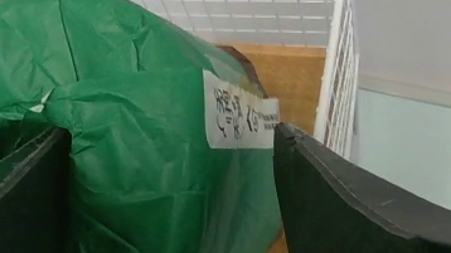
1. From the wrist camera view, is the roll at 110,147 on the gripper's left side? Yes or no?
yes
